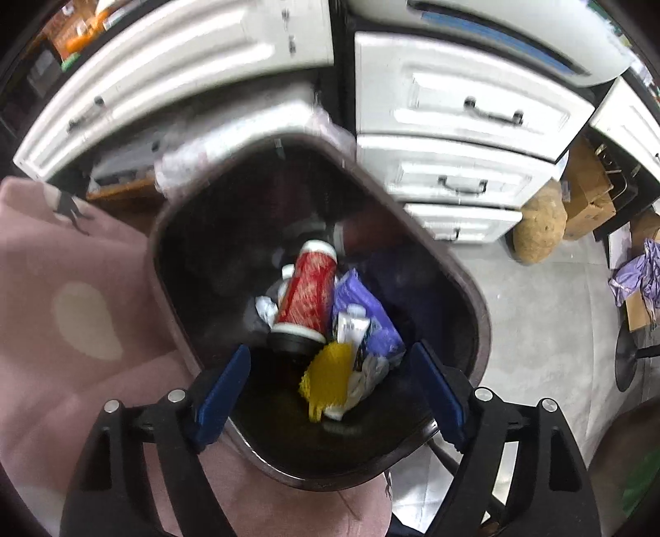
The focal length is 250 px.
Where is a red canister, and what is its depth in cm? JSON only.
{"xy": [299, 331], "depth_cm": 32.2}
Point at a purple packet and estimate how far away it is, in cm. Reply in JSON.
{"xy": [383, 342], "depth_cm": 35.1}
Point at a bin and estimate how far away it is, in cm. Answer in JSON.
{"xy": [223, 243], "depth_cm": 30.3}
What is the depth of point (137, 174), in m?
0.421
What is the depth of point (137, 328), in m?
0.180
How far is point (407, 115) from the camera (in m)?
0.310
